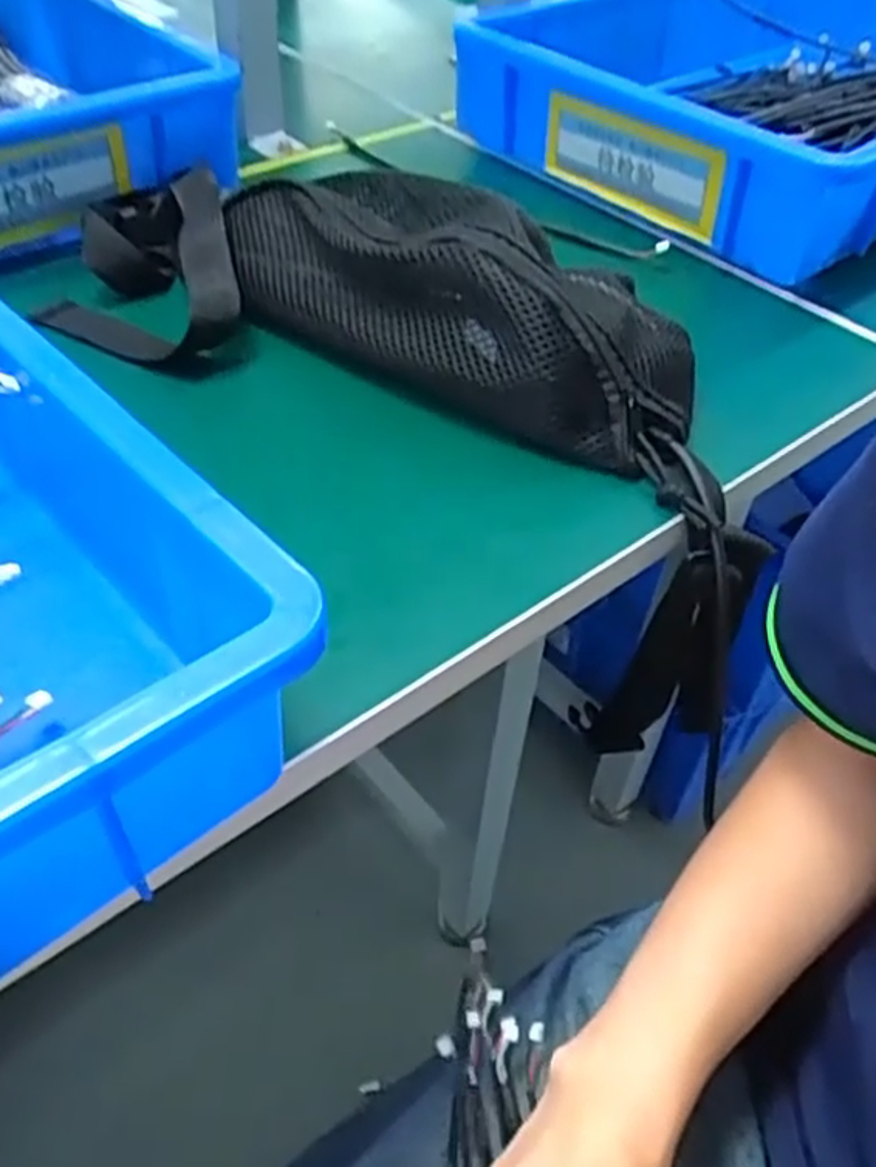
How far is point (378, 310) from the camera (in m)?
0.41
